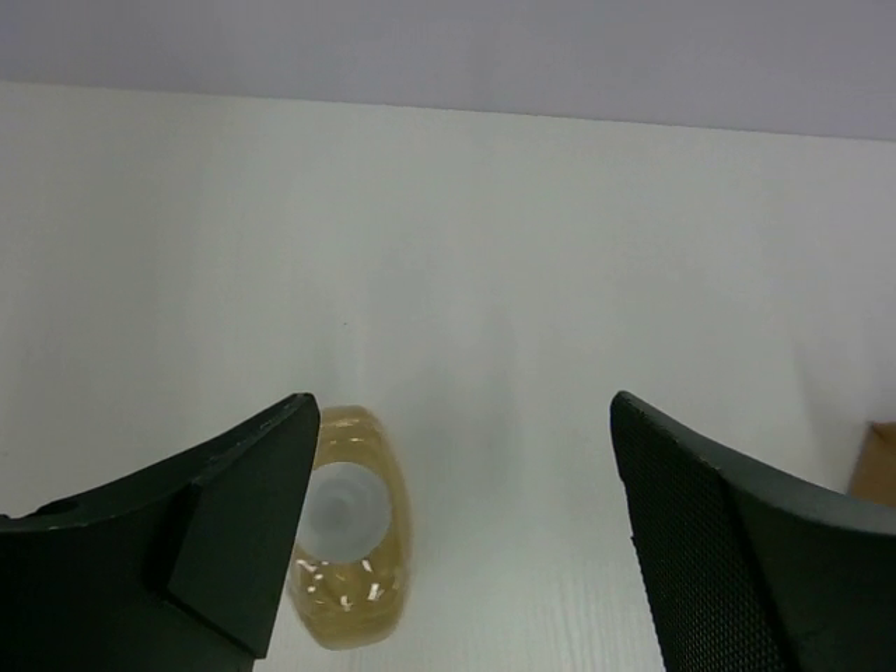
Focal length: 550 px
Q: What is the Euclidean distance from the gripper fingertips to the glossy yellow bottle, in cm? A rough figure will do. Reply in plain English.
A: The separation between the fingertips and the glossy yellow bottle measures 9 centimeters.
